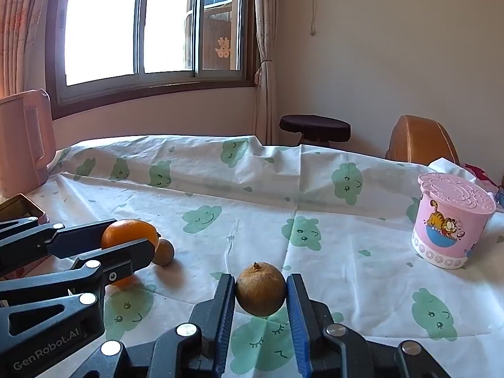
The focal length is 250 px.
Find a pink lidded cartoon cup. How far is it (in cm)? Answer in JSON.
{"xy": [449, 221], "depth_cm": 20.5}
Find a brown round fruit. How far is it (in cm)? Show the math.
Pixel: (260, 289)
Edges: (242, 271), (280, 308)
Size in the image = √((280 - 242)² + (308 - 271)²) = 53 px
Actual size ≈ 2.5 cm
Distance = focal length · actual size / size in the image = 250 · 2.5 / 53 = 11.8 cm
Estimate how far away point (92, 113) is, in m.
1.041
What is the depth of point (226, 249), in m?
0.254
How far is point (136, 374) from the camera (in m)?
0.062
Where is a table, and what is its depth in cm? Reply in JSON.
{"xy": [338, 196], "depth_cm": 32.7}
